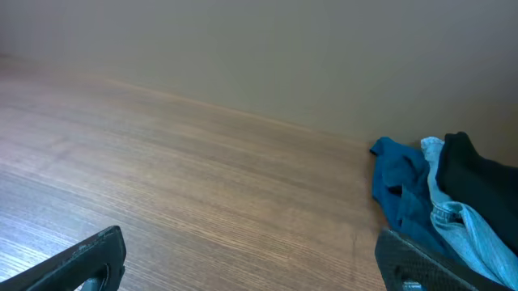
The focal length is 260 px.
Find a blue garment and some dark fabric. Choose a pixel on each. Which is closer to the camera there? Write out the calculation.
Blue garment: at (461, 225), depth ≈ 29.3 cm
Dark fabric: at (477, 181), depth ≈ 38.0 cm
Compare the depths: 29.3 < 38.0
Answer: blue garment
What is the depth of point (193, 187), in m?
0.380
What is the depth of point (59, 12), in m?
0.647
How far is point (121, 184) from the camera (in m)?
0.361
